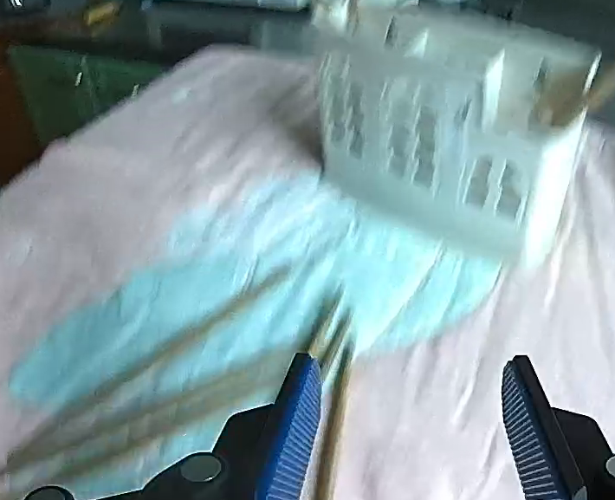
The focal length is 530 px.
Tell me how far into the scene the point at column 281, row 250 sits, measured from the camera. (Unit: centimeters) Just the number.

39.3

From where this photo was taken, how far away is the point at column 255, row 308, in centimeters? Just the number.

35.5

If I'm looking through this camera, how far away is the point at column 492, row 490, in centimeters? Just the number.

24.2

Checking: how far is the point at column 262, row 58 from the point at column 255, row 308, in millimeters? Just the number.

410

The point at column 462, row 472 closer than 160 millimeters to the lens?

Nope

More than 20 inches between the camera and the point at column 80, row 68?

Yep

